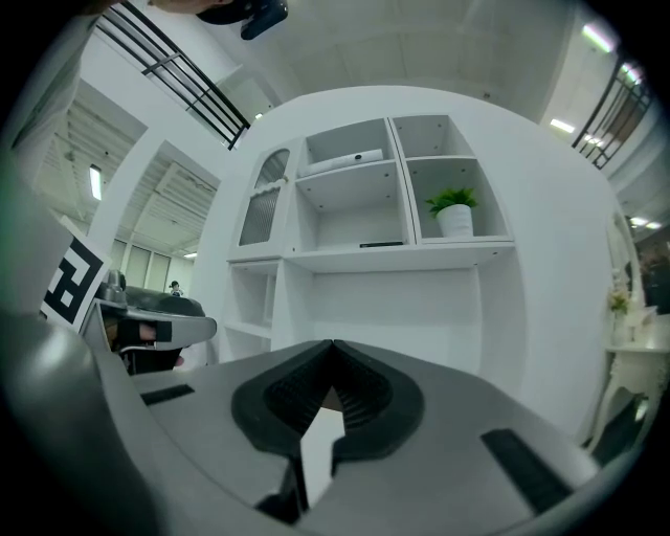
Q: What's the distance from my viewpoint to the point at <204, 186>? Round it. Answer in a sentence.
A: The point at <204, 186> appears at a camera distance of 174 centimeters.
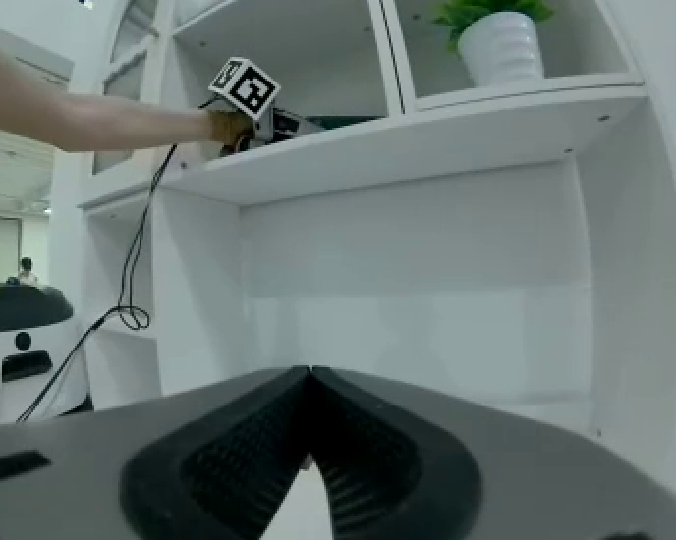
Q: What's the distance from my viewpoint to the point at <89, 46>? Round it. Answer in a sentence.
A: The point at <89, 46> appears at a camera distance of 100 centimeters.
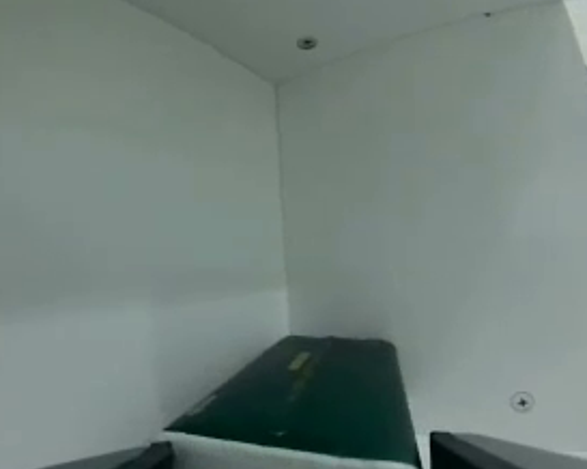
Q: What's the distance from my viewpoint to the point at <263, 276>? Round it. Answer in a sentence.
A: The point at <263, 276> appears at a camera distance of 25 centimeters.
